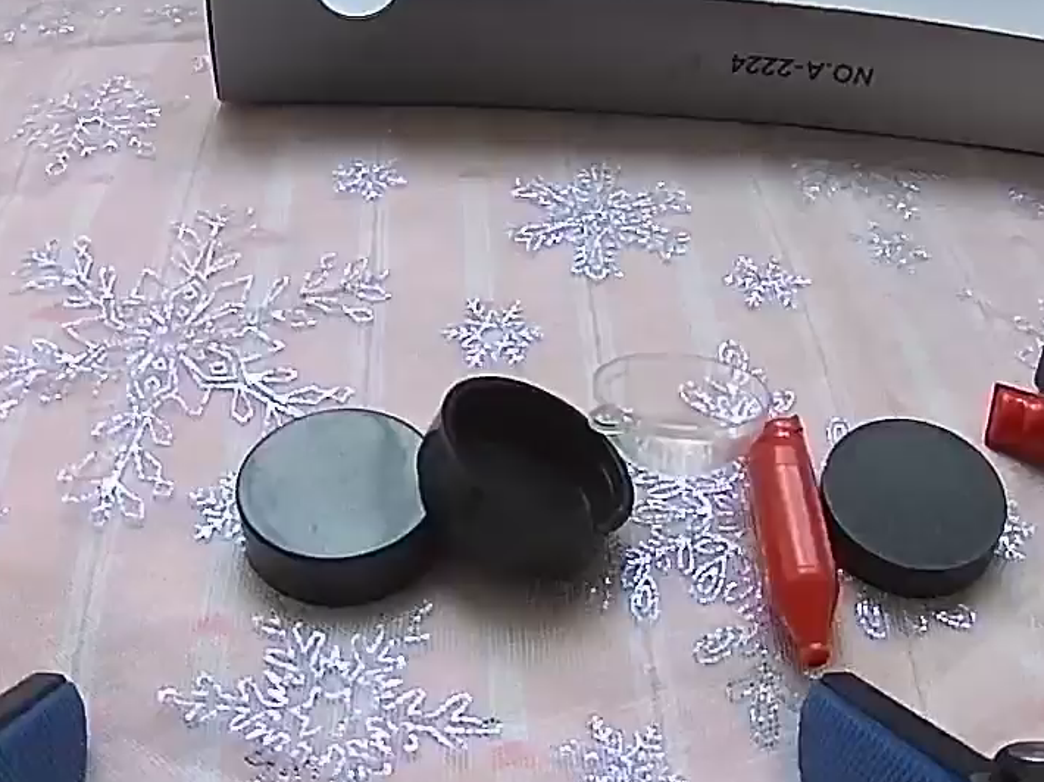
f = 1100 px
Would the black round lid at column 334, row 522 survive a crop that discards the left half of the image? no
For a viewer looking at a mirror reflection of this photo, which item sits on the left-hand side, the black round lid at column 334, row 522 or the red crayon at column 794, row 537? the red crayon
